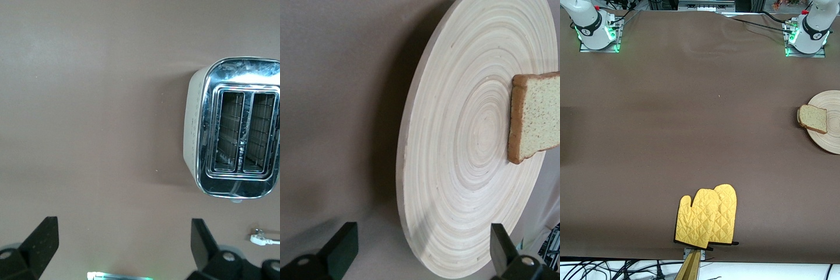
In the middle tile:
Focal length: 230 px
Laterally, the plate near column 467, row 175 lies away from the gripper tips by 0.041 m to the right.
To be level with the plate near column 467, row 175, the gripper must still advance 0.084 m.
